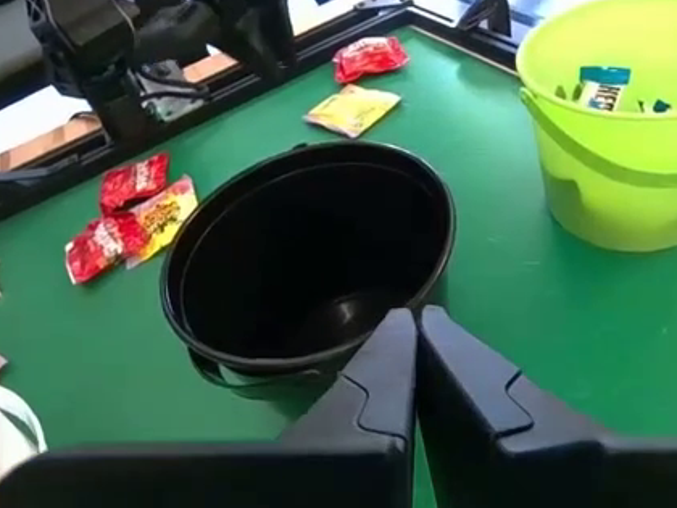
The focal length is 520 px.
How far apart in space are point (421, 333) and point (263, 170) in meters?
0.23

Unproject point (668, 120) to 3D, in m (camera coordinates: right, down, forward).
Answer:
(0.160, -0.065, 0.242)

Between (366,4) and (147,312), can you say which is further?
(366,4)

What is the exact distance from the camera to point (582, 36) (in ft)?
1.14

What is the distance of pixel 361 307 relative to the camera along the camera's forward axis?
35.7cm

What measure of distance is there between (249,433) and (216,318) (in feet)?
0.26

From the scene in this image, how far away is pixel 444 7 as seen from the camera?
629mm

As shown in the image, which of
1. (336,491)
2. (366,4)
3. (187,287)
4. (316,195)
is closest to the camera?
(336,491)

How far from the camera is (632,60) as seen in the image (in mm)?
353

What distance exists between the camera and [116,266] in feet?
1.53

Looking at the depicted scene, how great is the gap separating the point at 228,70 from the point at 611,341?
0.55 metres

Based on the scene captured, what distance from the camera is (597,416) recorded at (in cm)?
26.9

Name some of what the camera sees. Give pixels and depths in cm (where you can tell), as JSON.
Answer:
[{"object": "black bucket", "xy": [311, 265], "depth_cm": 34.5}, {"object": "green bucket", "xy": [658, 112]}]

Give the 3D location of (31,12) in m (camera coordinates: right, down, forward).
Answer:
(-0.283, -0.223, 0.491)

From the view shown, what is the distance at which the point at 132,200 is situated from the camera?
526 mm

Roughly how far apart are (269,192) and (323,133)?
9.38 inches

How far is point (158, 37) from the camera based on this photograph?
0.34 meters
